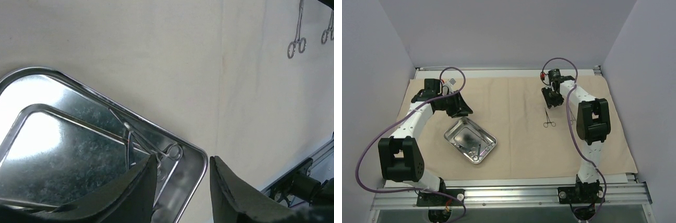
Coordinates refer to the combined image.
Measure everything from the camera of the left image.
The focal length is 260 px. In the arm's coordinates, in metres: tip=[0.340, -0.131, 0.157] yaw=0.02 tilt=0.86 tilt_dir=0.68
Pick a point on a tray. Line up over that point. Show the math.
Tray: at (52, 148)
Where the gripper would land: (91, 106)
Gap right in the image ≈ -0.042 m
Gap up in the image ≈ -0.032 m
Image right, in the arm's axes = (cos(yaw), sin(yaw)) = (cos(0.02), sin(0.02)) = (1.000, 0.020)
Image up, in the arm's axes = (-sin(yaw), cos(yaw)) = (-0.020, 1.000)
Move = gap right * image right + gap up * image up = -0.042 * (1.000, 0.020) + (-0.032) * (-0.020, 1.000) = (-0.041, -0.033) m
New position = tip + move = (0.340, -0.131) + (-0.041, -0.033) = (0.299, -0.164) m
Length of the move = sqrt((-0.041)^2 + (-0.033)^2) = 0.053 m
Already lined up (within 0.02 m)? 0.053 >= 0.02, so no
